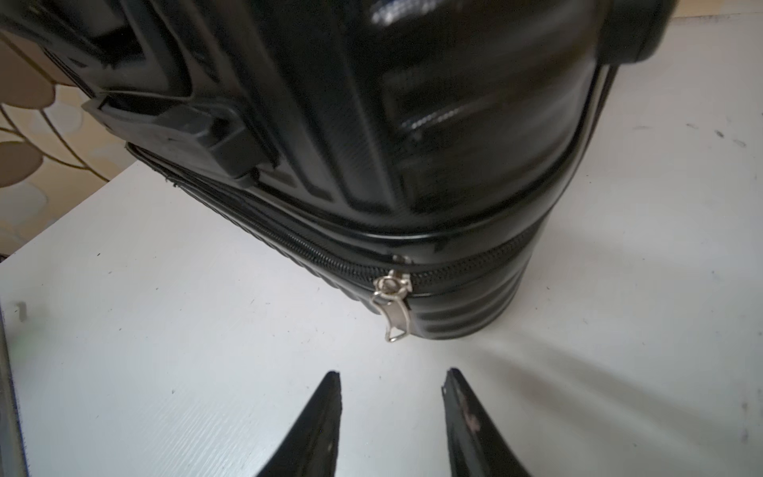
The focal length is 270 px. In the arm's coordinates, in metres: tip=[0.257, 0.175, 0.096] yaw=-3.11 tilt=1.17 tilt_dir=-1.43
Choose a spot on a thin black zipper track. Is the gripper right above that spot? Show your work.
Thin black zipper track: at (345, 265)
Going straight down, the gripper lands at: (429, 425)
Offset right in the image ≈ -0.019 m
Offset up in the image ≈ 0.044 m
Image right, in the arm's axes = (cos(yaw), sin(yaw)) = (cos(-3.11), sin(-3.11)) = (-1.000, -0.032)
Image up, in the arm's axes = (-sin(yaw), cos(yaw)) = (0.032, -1.000)
Move = offset right × image right + offset up × image up = -0.019 × (-1.000, -0.032) + 0.044 × (0.032, -1.000) = (0.020, -0.043) m
Target = tip + move = (0.257, 0.175) + (0.020, -0.043) = (0.277, 0.132) m
Length of the move = √(0.020² + (-0.043)²) = 0.047 m
Lined up (within 0.02 m)? 0.047 ≥ 0.02, so no
